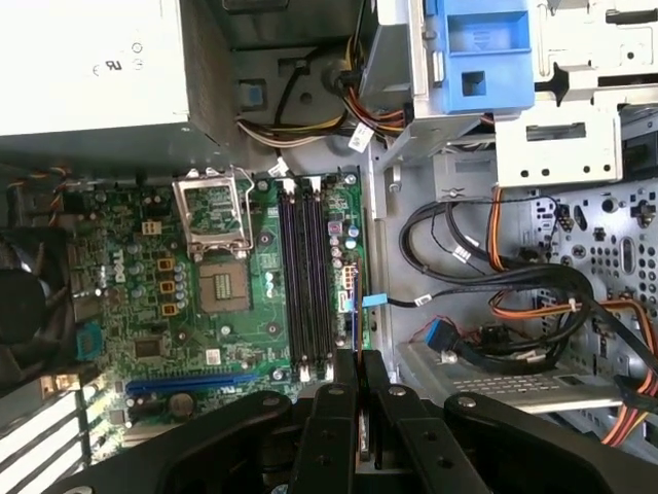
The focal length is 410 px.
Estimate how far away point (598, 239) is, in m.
0.273
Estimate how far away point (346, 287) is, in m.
0.330
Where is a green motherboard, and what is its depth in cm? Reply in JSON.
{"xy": [186, 337], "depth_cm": 33.8}
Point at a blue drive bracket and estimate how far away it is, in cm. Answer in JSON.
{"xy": [483, 40], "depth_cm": 18.6}
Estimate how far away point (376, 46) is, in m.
0.211
